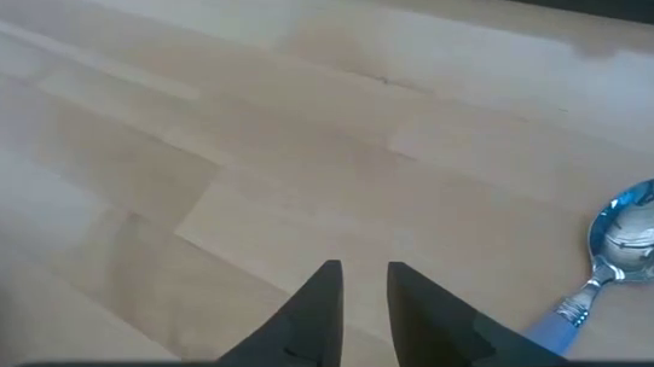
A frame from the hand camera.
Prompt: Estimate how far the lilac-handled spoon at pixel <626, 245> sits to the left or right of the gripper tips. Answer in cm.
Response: 10.7 to the right

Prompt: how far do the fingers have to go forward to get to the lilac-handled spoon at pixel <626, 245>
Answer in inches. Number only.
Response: 1.9

